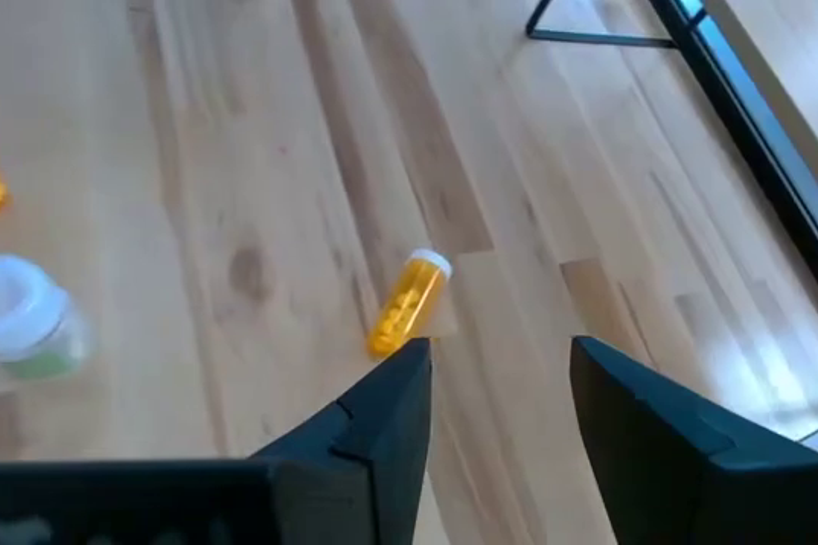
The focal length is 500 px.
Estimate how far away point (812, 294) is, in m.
0.446
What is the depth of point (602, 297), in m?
0.349
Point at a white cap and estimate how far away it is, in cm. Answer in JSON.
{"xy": [17, 303], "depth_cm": 16.9}
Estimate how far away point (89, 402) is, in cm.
21.4
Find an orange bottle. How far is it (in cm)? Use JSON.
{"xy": [427, 273], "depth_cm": 28.2}
